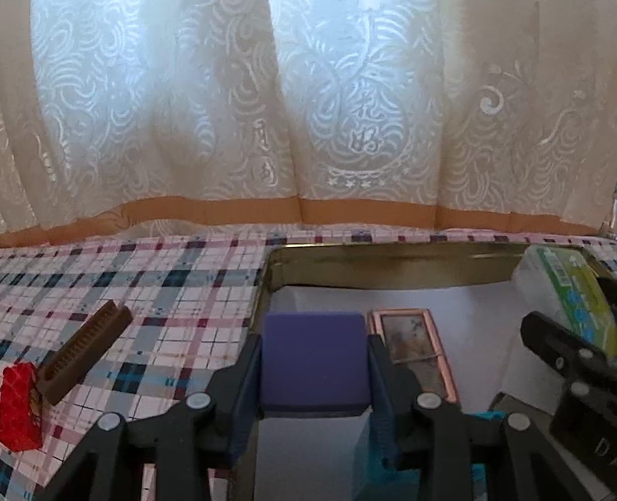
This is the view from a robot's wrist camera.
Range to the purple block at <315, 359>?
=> Approximately 10.3 cm
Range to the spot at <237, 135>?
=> Approximately 26.7 cm
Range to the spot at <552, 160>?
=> Approximately 26.0 cm
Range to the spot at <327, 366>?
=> Approximately 10.1 cm
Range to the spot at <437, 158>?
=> Approximately 27.8 cm
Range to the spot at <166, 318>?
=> Approximately 21.7 cm
